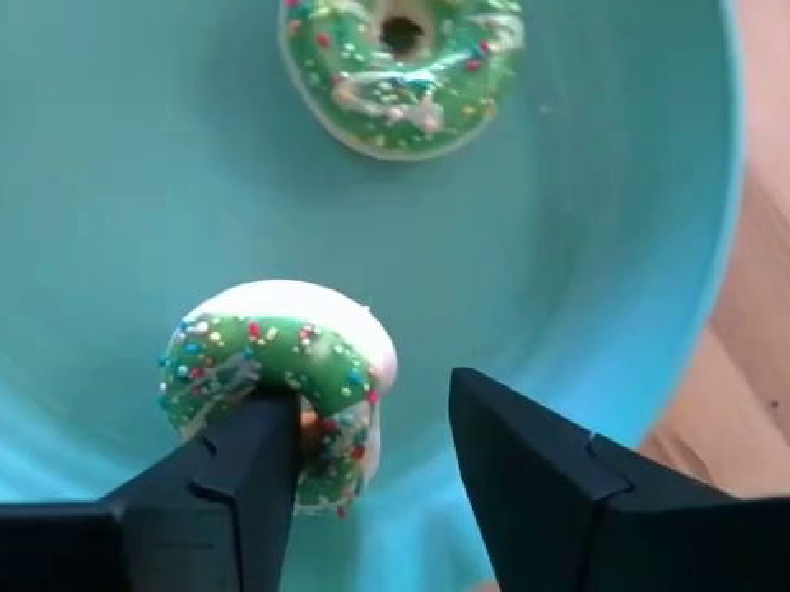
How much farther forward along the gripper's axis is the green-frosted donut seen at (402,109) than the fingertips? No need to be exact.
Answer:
about 0.01m
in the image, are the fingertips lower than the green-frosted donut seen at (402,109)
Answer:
yes
